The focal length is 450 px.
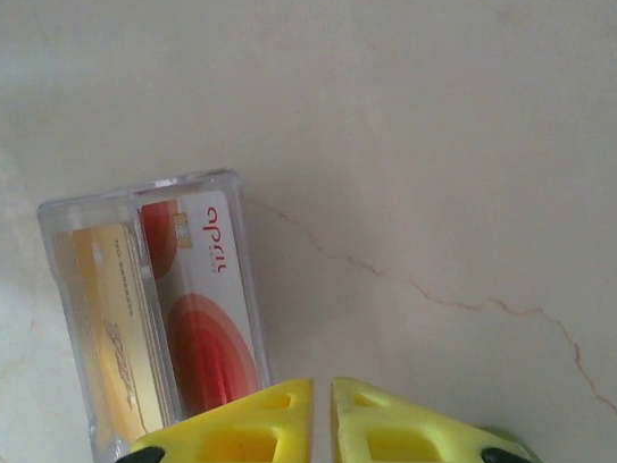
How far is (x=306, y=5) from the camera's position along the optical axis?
17.7 centimetres

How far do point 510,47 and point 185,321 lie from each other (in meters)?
0.163

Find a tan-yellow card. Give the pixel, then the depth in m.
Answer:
(108, 331), 0.158 m

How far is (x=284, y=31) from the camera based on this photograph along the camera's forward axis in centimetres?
17.8

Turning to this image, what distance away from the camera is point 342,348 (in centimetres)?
19.0

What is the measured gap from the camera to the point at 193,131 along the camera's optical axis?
0.594ft

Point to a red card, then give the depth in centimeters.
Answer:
(210, 331), 13.6 centimeters

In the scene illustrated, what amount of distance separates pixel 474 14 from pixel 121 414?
207 millimetres

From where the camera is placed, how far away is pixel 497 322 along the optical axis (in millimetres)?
189

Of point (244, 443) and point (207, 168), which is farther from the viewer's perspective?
point (207, 168)

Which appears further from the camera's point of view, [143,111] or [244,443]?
[143,111]

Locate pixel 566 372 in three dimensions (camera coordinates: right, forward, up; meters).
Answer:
(0.114, 0.192, -0.062)

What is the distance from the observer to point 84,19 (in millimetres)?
177

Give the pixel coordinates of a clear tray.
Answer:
[136,193]

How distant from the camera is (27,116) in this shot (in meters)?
0.180

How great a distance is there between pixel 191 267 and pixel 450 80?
126 mm

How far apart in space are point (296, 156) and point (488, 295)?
10.0 centimetres

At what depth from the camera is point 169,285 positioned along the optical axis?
0.458 ft

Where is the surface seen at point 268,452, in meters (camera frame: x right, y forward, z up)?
(-0.006, 0.066, -0.033)

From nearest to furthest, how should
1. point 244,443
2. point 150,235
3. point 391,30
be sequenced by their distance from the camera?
point 244,443 < point 150,235 < point 391,30
